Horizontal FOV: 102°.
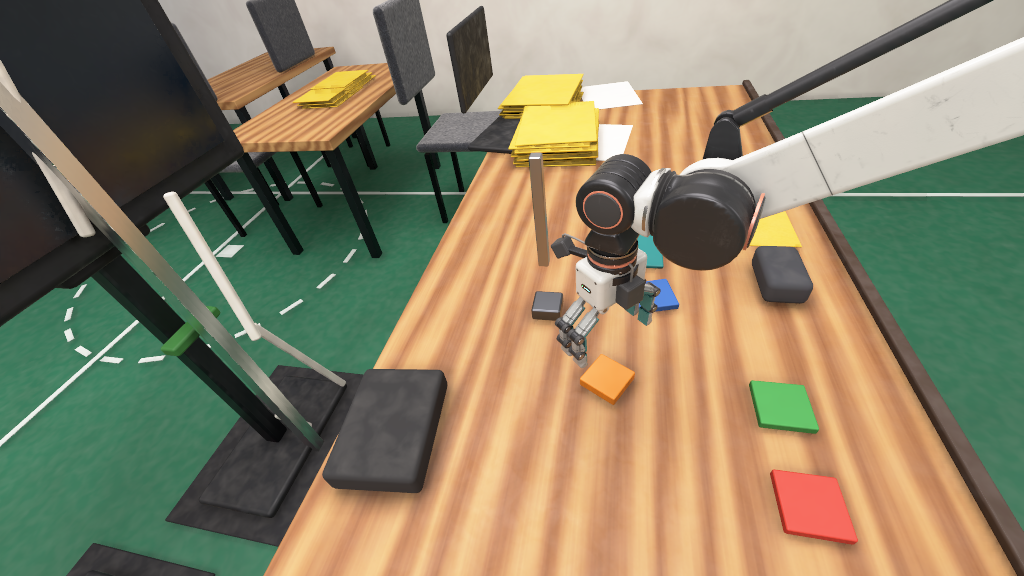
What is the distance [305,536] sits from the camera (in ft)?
1.994

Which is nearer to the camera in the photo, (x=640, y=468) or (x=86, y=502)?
(x=640, y=468)

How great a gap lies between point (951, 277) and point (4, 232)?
9.878 feet

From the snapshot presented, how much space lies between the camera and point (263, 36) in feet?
8.937

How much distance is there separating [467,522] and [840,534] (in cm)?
48.2

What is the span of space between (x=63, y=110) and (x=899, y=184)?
3416mm

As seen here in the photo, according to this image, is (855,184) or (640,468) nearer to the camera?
(855,184)

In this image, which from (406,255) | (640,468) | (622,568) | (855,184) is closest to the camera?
(855,184)

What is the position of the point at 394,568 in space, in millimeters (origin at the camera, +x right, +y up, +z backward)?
(-159, -380, -564)

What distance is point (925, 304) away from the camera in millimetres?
1710

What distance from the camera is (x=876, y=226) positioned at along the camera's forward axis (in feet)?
6.868

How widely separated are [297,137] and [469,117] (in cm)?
93.5

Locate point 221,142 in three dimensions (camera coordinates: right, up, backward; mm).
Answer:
(-816, 409, -1169)

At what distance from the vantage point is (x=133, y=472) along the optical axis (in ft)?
5.139

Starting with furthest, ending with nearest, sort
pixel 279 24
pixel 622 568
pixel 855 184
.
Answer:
pixel 279 24 → pixel 622 568 → pixel 855 184

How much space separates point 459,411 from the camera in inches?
28.73

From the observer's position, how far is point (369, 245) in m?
2.325

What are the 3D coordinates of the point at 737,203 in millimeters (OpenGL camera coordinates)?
(207, 78, -383)

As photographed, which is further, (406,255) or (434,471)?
(406,255)

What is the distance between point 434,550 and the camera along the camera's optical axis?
57.5cm

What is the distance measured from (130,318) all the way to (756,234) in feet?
9.637

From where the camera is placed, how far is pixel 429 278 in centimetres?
100.6

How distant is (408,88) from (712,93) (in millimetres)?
1390
